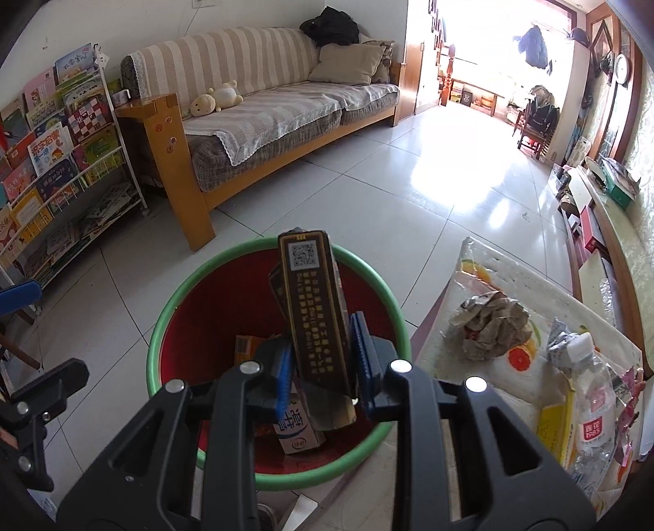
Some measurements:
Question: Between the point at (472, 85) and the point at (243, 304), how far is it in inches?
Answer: 181.2 in

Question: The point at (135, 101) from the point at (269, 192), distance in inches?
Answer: 30.0 in

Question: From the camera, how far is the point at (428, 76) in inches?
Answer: 83.2 in

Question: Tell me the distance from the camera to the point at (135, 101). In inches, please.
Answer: 24.6 in

